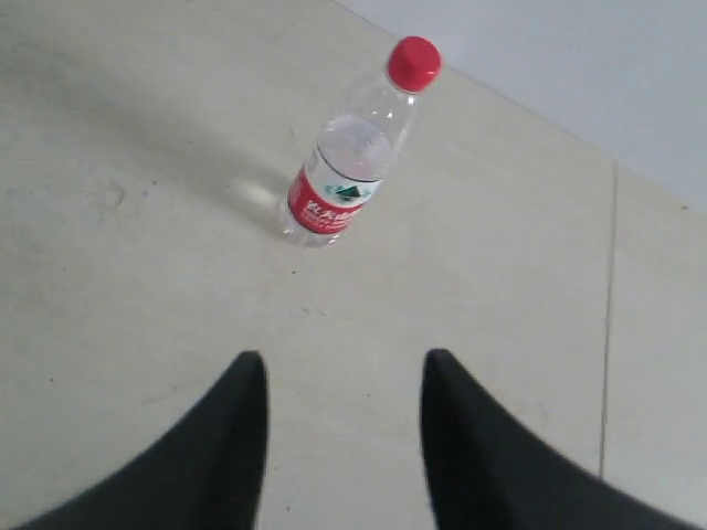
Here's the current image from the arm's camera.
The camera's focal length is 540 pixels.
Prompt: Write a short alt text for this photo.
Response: A clear plastic bottle with a red cap stands on a pale surface in front of a robot gripper.

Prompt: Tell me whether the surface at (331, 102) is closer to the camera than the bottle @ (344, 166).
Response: No.

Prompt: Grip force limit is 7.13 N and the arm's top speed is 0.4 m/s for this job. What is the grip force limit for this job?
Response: 7.13 N

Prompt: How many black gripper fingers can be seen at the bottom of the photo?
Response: There are two black gripper fingers.

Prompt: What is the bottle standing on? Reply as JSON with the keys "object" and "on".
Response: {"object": "bottle", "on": "pale flat surface"}

